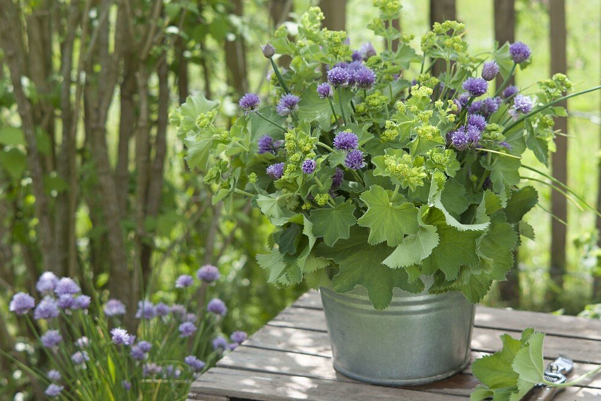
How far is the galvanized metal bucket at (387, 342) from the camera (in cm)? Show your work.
Edges: (327, 332), (471, 340)
Physical size ≈ 20.0 cm
Apparent size = √((471 - 327)² + (340 - 332)²) = 144 px
Focal length ≈ 1950 px
Distance = focal length · physical size / apparent size = 1950 · 20.0 / 144 = 270.8 cm
